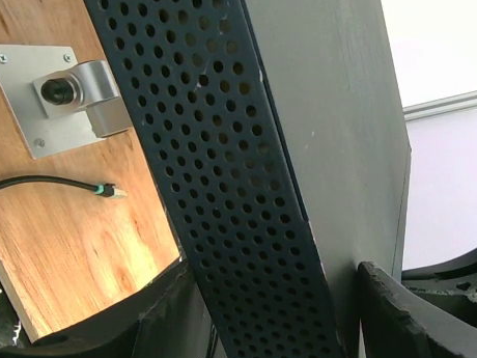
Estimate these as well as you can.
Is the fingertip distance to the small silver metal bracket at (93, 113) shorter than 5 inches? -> no
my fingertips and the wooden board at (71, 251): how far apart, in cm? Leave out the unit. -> 31.5
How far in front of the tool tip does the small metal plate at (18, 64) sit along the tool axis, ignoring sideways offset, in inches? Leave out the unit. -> 10.1
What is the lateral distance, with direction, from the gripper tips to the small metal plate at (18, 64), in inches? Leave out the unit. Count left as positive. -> 9.6
